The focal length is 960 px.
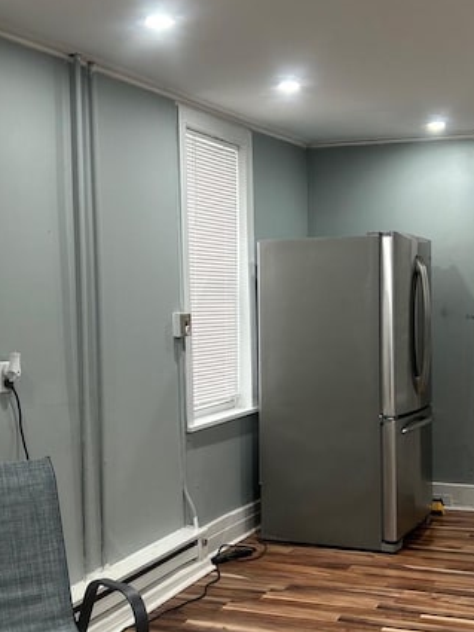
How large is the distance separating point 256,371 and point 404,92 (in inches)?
70.5

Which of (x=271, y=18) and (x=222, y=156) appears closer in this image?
(x=271, y=18)

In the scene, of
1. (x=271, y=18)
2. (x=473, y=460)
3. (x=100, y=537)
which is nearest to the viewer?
(x=271, y=18)

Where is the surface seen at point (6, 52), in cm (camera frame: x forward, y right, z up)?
(350, -83, 94)

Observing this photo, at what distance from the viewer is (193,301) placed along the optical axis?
15.9ft

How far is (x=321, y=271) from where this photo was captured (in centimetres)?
510

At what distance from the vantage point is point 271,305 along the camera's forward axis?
5234mm

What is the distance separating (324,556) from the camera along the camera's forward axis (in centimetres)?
496

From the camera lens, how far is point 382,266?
494 cm

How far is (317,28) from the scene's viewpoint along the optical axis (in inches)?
136

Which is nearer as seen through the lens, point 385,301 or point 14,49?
point 14,49

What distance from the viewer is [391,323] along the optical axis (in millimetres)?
4929

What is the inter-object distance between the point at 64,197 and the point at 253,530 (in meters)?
2.47

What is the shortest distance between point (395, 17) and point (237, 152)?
84.1 inches

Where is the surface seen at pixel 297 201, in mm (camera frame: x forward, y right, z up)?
(6117, 391, 729)

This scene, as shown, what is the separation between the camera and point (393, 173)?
5991 millimetres

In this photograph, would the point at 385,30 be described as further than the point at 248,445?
No

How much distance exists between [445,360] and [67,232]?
2909 mm

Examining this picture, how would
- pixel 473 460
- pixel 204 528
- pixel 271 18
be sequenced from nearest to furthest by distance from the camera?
1. pixel 271 18
2. pixel 204 528
3. pixel 473 460

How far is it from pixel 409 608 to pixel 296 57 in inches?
93.9

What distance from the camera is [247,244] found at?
17.7ft

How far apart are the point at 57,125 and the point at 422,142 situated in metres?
2.84

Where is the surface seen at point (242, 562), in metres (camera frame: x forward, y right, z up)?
(4.86, 0.03, -1.26)
